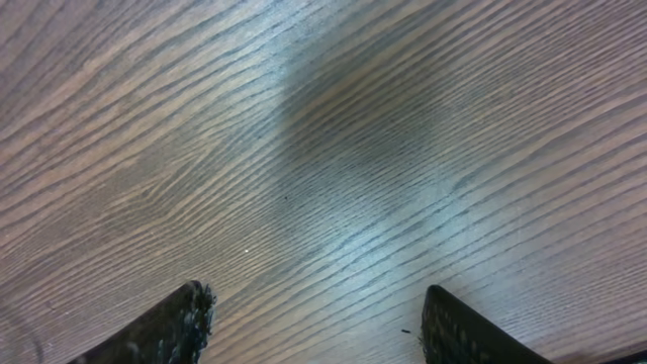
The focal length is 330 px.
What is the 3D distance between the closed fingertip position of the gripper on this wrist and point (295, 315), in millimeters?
164

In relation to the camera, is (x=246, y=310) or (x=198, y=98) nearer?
(x=198, y=98)

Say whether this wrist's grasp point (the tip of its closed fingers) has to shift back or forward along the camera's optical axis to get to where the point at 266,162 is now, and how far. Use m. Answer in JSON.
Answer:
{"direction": "forward", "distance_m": 0.100}

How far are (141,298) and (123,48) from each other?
17.6 centimetres

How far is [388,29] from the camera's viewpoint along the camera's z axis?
16.4cm

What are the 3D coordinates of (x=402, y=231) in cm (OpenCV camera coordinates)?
(5.3, 3.2, 21.1)

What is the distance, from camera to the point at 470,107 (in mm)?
178

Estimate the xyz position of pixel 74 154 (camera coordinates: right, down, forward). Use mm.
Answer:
(-150, -16, 197)

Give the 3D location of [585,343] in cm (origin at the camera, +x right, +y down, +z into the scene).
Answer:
(20.0, 12.3, 24.5)

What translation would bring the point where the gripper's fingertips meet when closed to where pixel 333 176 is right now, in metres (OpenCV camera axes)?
(0.008, -0.037, 0.102)

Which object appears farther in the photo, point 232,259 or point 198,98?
point 232,259

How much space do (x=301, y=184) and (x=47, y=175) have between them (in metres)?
0.160

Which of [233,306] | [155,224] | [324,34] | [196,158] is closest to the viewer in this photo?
[324,34]

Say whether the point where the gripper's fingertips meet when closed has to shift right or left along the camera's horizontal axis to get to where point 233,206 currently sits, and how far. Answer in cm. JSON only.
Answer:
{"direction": "left", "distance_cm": 5.5}

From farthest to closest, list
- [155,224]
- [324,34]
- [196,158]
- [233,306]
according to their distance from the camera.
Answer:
[233,306]
[155,224]
[196,158]
[324,34]

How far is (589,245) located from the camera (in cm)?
21.1

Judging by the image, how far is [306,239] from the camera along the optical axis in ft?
0.708

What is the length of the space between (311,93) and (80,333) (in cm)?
26.6

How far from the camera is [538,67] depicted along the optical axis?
0.168 m

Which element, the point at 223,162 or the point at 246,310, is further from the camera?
the point at 246,310

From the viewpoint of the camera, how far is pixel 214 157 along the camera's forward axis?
0.195 m

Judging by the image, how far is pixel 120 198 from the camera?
209mm

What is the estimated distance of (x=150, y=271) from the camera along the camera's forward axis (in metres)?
0.232

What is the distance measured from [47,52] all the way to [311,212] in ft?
0.559

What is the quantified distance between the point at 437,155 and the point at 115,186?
198 mm

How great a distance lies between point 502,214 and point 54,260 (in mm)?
307

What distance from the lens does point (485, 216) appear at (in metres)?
0.205
